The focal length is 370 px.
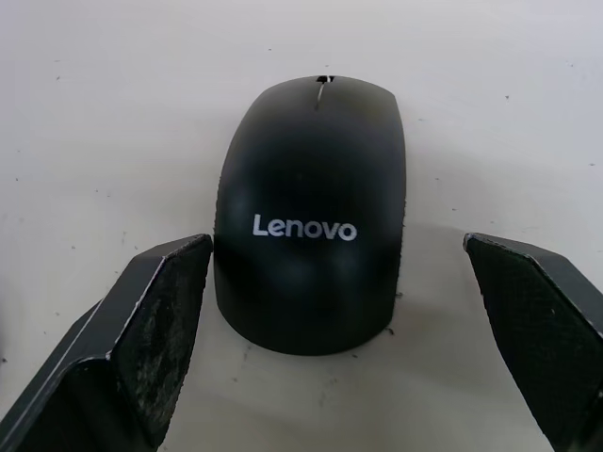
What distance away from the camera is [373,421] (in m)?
0.091

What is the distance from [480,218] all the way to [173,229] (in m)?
0.103

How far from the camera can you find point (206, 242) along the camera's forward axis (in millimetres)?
104

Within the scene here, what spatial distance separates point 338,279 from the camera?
0.309ft

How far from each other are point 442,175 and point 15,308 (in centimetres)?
14.7

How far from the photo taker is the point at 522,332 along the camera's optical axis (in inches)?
2.91

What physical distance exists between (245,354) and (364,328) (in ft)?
0.110

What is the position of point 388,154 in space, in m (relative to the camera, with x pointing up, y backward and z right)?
(0.020, -0.112, 0.026)

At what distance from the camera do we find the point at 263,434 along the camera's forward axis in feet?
0.293

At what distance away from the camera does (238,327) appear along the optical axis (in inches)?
4.00

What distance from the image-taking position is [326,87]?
4.85 inches

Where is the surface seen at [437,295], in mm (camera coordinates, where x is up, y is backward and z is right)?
(-21, -108, 40)

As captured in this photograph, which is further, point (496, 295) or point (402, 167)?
point (402, 167)

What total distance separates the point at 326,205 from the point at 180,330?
1.85 inches

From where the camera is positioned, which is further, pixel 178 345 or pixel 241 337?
pixel 241 337

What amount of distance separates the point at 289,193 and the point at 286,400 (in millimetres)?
54

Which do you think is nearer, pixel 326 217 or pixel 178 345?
pixel 178 345

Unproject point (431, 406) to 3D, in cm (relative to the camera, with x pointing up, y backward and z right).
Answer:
(-4.5, -8.9, 3.2)

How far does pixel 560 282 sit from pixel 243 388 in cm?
7.6

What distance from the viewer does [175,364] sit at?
0.243ft

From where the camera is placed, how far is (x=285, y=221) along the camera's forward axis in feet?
0.321
